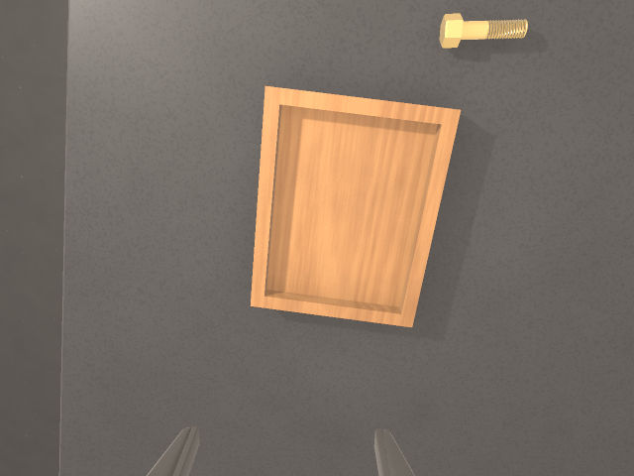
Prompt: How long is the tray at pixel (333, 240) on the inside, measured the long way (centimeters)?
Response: 10.4

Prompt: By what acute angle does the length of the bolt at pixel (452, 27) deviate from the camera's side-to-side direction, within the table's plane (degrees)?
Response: 1

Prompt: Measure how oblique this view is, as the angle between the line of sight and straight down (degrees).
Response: 20

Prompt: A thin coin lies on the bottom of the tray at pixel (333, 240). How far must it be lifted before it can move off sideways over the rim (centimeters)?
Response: 0.8

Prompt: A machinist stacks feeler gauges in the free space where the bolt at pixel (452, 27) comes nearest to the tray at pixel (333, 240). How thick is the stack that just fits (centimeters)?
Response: 2.6

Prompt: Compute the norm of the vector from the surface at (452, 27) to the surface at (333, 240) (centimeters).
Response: 11.8

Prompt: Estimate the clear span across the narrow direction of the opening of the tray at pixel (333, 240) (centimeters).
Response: 7.9

